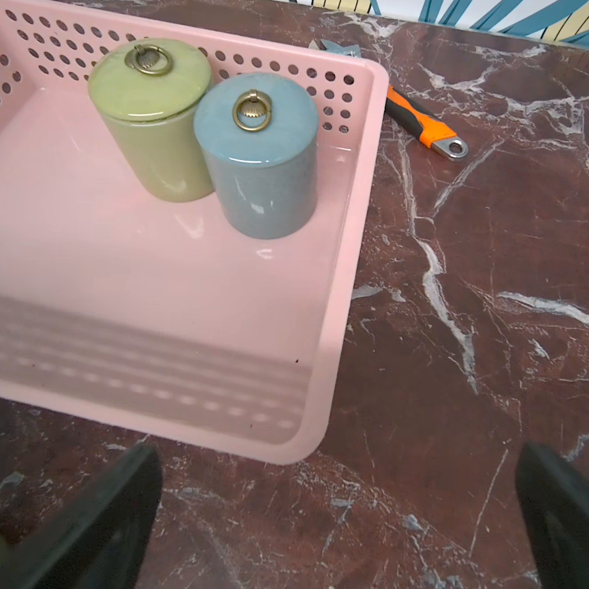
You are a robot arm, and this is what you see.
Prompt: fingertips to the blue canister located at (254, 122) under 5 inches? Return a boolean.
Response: false

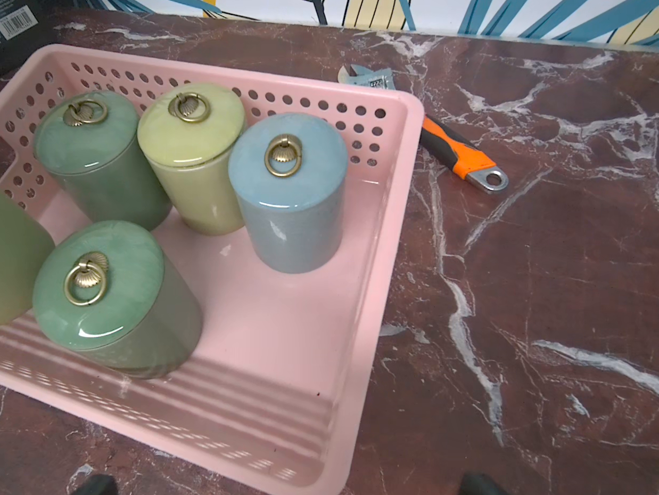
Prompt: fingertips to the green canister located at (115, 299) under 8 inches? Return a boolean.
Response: true

